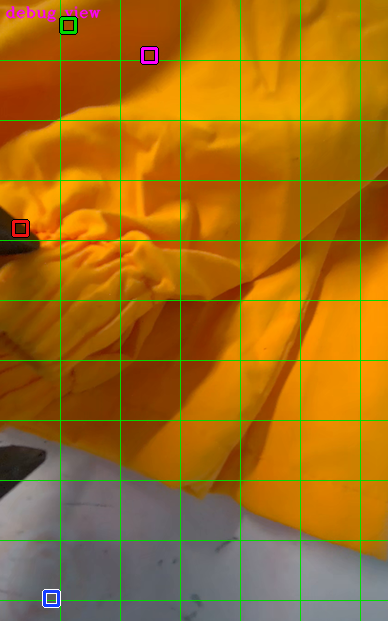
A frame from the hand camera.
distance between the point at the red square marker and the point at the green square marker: 101 mm
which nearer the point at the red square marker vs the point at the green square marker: the point at the red square marker
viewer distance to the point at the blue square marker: 110 mm
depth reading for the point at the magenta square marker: 143 mm
